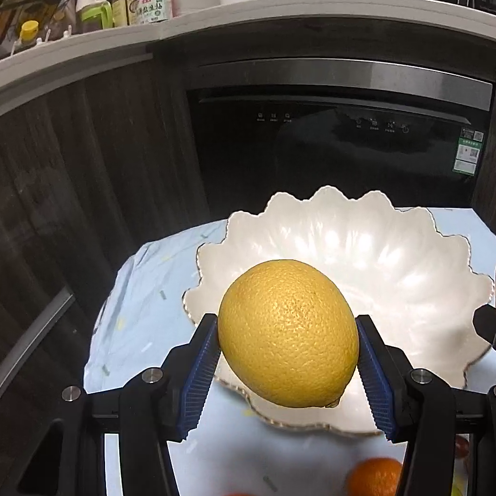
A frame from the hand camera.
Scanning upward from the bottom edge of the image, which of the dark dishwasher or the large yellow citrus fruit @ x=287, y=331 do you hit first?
The large yellow citrus fruit

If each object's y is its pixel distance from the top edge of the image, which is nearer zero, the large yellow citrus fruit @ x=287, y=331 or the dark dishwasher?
The dark dishwasher

